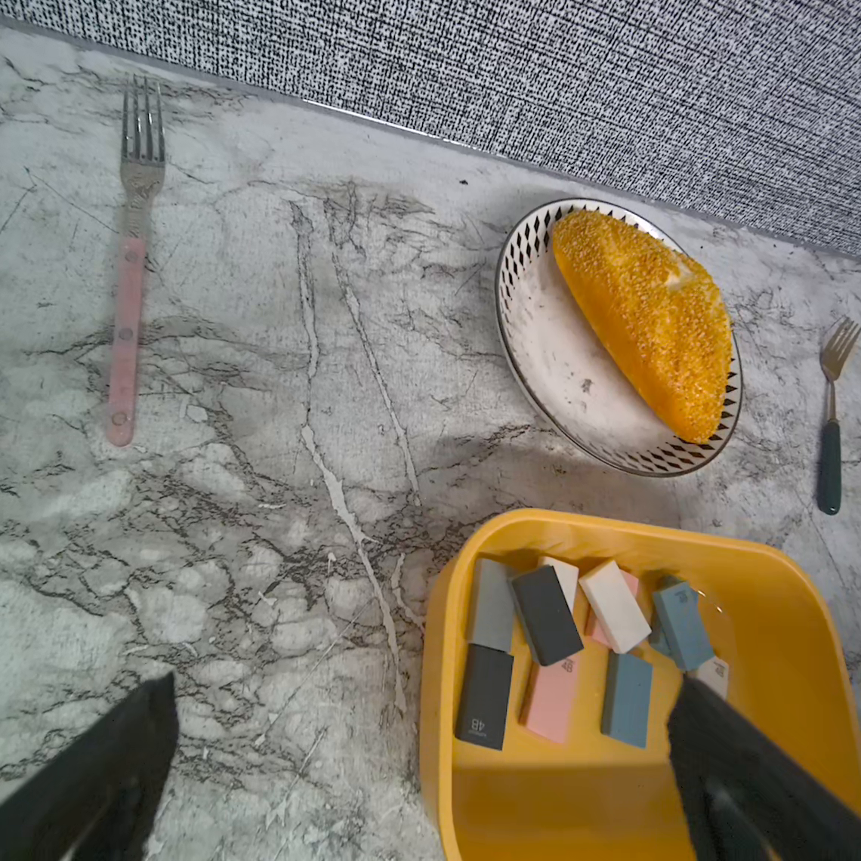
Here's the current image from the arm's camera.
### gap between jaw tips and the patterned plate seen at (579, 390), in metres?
0.293 m

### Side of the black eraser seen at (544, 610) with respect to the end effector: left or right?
Right

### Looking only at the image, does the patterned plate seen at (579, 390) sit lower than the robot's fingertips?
No

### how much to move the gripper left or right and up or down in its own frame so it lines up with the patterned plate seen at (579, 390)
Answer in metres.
0.118 m to the right, 0.057 m down

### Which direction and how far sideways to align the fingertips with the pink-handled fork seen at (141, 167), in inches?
6.5 in to the left

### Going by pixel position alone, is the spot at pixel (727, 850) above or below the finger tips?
Below

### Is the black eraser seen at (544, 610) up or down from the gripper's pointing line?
Down

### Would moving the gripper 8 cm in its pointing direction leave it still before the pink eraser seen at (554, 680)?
Yes

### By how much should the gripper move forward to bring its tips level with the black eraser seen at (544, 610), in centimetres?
13.5 cm

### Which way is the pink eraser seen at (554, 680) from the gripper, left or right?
Right

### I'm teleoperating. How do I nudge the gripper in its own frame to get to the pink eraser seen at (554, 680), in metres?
0.079 m to the right, 0.160 m down, 0.126 m forward

